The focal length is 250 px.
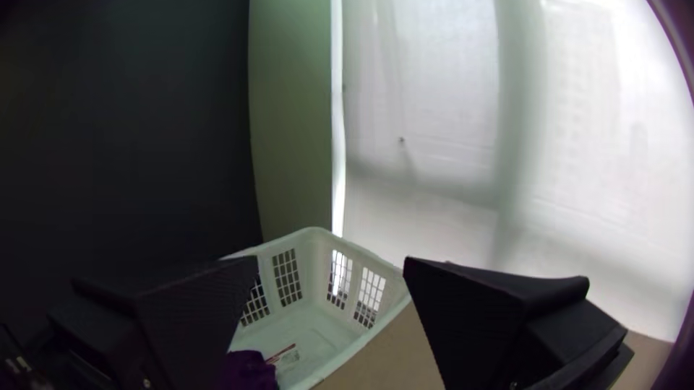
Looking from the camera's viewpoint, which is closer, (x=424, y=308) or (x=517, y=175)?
(x=424, y=308)

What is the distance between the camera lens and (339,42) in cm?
66.8

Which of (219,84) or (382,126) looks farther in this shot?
(219,84)

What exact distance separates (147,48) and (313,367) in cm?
126.3

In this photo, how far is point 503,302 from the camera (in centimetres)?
4.8

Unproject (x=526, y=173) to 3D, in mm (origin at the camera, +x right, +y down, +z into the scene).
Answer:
(447, -59, 434)

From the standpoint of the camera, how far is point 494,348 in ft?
0.155

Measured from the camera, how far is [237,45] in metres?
0.936

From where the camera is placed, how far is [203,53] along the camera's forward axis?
2.755ft

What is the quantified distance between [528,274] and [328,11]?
0.961 meters

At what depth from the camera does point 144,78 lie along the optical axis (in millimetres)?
697

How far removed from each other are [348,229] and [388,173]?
0.884ft

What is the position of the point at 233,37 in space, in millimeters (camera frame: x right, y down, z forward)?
(-443, -748, 906)

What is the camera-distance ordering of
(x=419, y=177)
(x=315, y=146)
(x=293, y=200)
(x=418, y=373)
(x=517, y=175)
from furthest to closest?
(x=293, y=200) > (x=315, y=146) > (x=419, y=177) > (x=517, y=175) > (x=418, y=373)

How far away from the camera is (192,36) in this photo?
2.539ft

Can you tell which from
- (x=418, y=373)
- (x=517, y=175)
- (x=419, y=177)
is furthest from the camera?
(x=419, y=177)

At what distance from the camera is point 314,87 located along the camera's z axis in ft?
2.548

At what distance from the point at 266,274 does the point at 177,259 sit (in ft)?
2.018

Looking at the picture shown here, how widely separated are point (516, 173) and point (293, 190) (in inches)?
31.62

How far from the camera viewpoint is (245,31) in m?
0.935

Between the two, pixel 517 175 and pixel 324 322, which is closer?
pixel 517 175

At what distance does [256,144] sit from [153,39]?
70.6 centimetres

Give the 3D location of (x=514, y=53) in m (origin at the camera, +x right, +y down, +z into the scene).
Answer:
(0.405, -0.321, 0.362)
